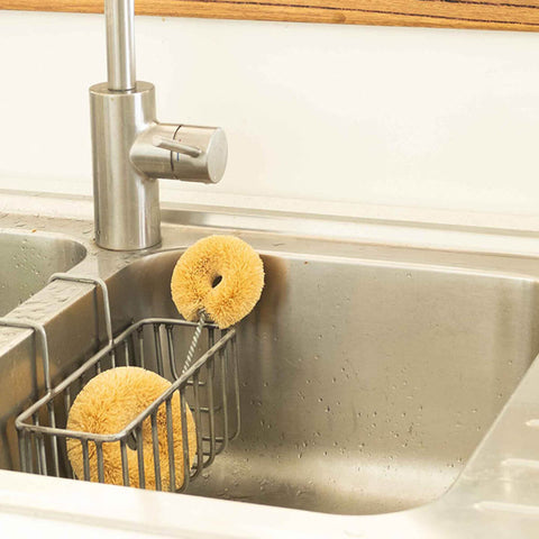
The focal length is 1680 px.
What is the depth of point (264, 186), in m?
1.490
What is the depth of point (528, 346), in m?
1.340
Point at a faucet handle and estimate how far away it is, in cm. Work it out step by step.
Pixel: (181, 153)
Endpoints: (131, 149), (227, 155)
Size in pixels = √((227 - 131)² + (155 - 149)²) = 96 px
Actual size ≈ 7.7 cm
Distance from the camera = focal length · actual size / size in pixels = 1680 · 7.7 / 96 = 134.8 cm
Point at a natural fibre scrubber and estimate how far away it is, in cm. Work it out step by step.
Pixel: (117, 414)
Endpoints: (83, 389), (183, 473)
Size in pixels = √((183 - 83)² + (473 - 389)²) = 131 px
Actual size ≈ 9.6 cm
Distance from the camera = focal length · actual size / size in pixels = 1680 · 9.6 / 131 = 123.1 cm
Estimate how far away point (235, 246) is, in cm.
133.6
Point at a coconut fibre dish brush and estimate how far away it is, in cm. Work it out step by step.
Pixel: (218, 281)
Endpoints: (176, 307), (257, 255)
Size in pixels = √((257 - 176)² + (307 - 255)²) = 96 px
Actual size ≈ 7.6 cm
Distance from the camera = focal length · actual size / size in pixels = 1680 · 7.6 / 96 = 133.0 cm
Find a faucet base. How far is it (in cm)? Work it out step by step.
Pixel: (119, 172)
Endpoints: (115, 91), (128, 248)
Size in pixels = √((128 - 115)² + (248 - 91)²) = 158 px
Actual size ≈ 13.0 cm
Distance from the camera = focal length · actual size / size in pixels = 1680 · 13.0 / 158 = 138.2 cm
